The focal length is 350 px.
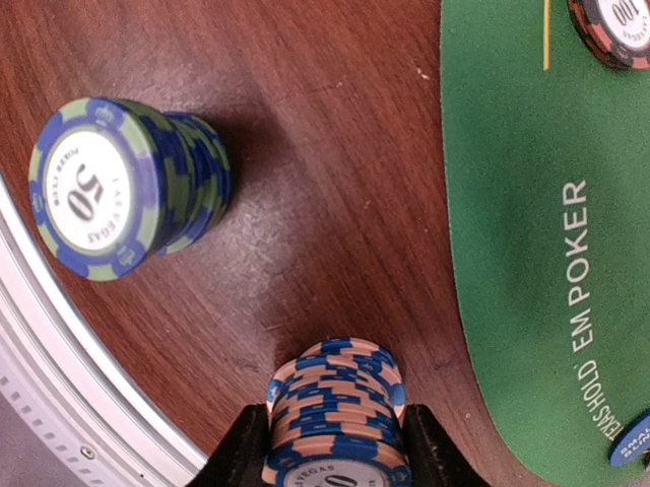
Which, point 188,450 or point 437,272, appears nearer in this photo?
point 437,272

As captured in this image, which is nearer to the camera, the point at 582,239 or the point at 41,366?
the point at 582,239

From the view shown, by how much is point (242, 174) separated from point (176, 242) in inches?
1.13

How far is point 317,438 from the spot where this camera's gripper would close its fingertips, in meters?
0.026

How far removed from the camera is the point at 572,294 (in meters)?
0.106

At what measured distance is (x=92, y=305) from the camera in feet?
0.384

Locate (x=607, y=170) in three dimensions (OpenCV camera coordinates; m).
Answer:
(0.098, -0.025, 0.092)

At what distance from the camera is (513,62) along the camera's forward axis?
85mm

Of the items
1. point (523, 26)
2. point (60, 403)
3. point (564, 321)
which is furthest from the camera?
point (60, 403)

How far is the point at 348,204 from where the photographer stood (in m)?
0.102

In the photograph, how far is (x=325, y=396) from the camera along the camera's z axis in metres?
0.084

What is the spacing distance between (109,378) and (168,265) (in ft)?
0.239

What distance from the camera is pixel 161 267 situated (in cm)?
11.1

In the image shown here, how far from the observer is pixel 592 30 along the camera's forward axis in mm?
69

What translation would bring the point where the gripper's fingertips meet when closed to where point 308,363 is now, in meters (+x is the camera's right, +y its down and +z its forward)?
(-0.008, -0.016, 0.011)

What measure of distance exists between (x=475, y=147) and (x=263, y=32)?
0.236 ft

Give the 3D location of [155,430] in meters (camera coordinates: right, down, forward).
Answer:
(-0.084, 0.091, 0.134)

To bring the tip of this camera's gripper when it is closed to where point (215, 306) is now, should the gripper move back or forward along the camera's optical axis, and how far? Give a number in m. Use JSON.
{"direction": "forward", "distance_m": 0.022}

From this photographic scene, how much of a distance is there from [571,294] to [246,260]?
0.386 ft

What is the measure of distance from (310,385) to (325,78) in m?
0.088

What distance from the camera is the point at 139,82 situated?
9.3cm

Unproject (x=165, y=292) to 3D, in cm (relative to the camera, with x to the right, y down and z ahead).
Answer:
(-5.9, 1.8, 11.3)

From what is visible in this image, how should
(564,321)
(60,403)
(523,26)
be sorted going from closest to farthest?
1. (523,26)
2. (564,321)
3. (60,403)

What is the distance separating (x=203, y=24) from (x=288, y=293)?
0.092 meters

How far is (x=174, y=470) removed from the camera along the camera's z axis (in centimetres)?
14.2

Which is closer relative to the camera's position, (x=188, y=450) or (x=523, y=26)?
(x=523, y=26)

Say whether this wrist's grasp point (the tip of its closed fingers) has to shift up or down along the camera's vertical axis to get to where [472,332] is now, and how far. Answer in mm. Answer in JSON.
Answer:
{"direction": "up", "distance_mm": 23}
